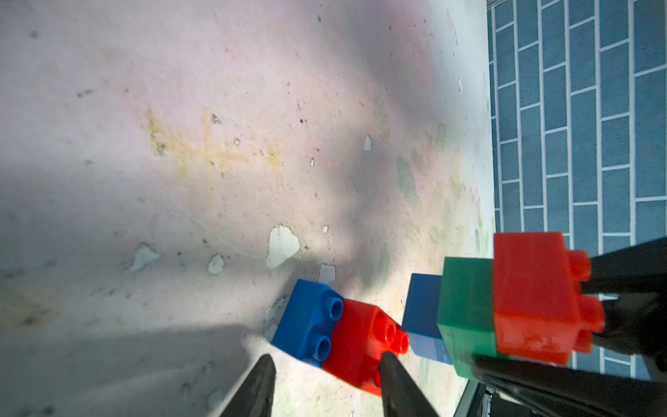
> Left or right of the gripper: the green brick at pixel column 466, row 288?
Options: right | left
right
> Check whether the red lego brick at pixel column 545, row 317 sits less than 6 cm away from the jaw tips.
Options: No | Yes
No
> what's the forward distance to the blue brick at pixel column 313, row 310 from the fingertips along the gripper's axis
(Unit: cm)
1.1 cm
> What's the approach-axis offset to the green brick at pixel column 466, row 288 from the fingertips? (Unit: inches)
0.6 in
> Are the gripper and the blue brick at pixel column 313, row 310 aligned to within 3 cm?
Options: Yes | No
Yes
